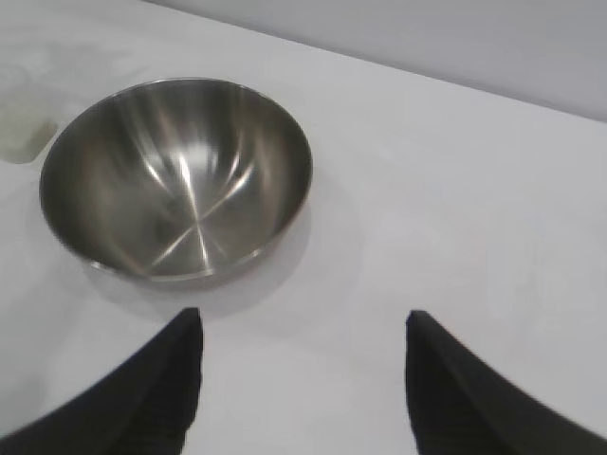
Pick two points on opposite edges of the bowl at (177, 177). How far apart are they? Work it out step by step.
Actual span ≈ 16.3 cm
Edge pixels: (41, 180), (310, 180)
Span in pixels = 310 - 41 = 269 px
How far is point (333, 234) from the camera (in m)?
0.352
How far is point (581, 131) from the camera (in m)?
0.415
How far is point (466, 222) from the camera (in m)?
0.359
